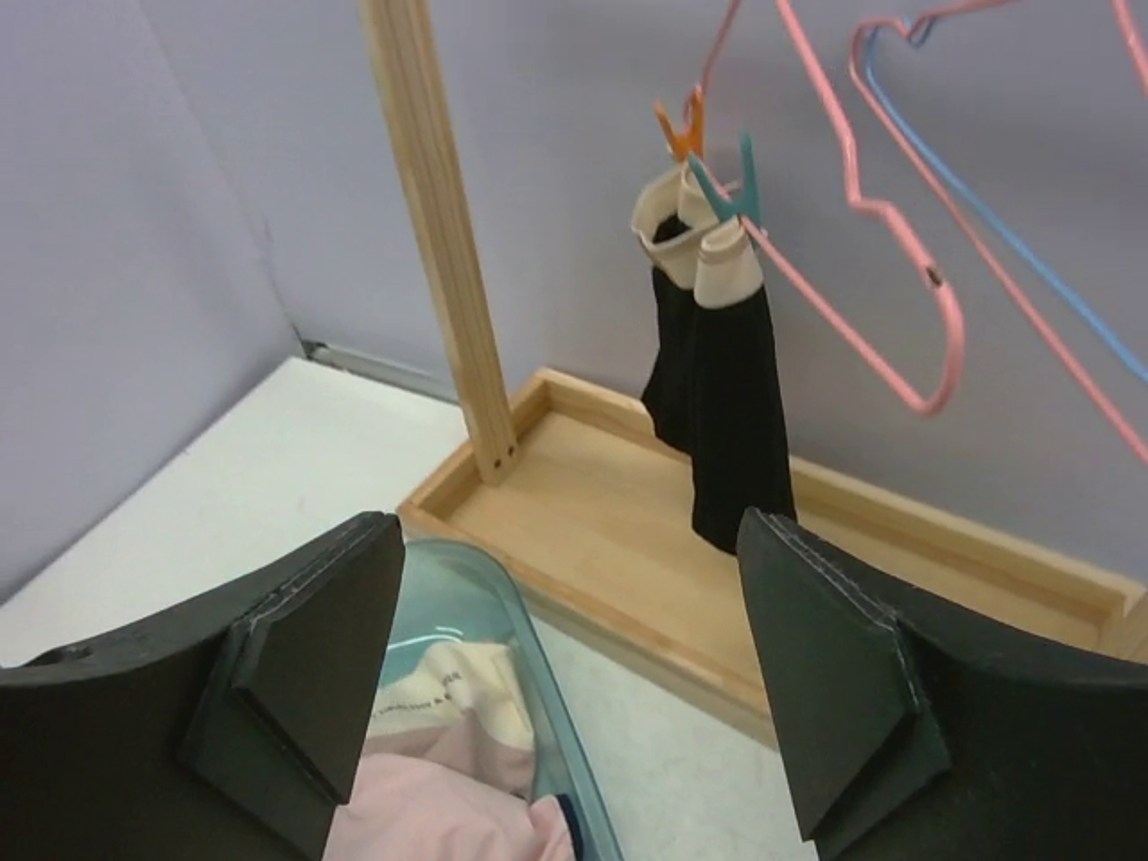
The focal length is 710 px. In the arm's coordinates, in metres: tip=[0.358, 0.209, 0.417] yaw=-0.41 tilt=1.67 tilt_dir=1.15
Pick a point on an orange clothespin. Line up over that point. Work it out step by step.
Orange clothespin: at (687, 142)
Spot straight below the gripper: below the image
Offset right in the image ≈ 0.079 m
Offset up in the image ≈ 0.396 m
Image right, in the arm's axes = (cos(yaw), sin(yaw)) = (cos(-0.41), sin(-0.41)) = (0.917, -0.399)
Image up, in the arm's axes = (-sin(yaw), cos(yaw)) = (0.399, 0.917)
Move = offset right * image right + offset up * image up = 0.079 * (0.917, -0.399) + 0.396 * (0.399, 0.917) = (0.230, 0.332) m
Goal = tip + move = (0.358, 0.209) + (0.230, 0.332) = (0.588, 0.541) m
Distance to move = sqrt(0.230^2 + 0.332^2) = 0.404 m
Lined up before the move (within 0.02 m)? 0.404 >= 0.02, so no
